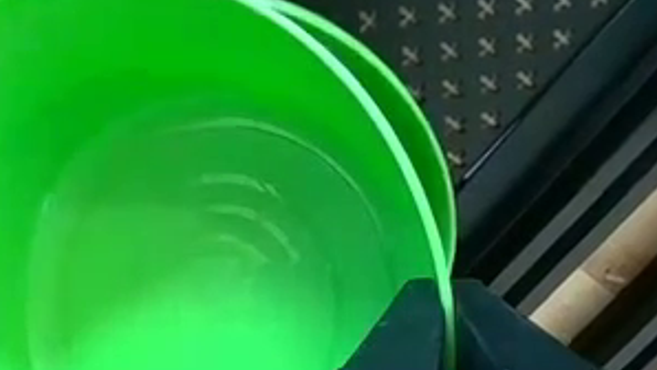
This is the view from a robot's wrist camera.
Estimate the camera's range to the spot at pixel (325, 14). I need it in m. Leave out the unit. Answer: 0.202
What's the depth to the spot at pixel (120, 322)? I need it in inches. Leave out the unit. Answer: 5.9
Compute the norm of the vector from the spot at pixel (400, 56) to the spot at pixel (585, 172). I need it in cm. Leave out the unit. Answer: 6.6
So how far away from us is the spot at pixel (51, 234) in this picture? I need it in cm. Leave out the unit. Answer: 15.3
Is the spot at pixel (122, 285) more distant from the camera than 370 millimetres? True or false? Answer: False
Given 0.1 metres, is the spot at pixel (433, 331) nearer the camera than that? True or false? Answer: True
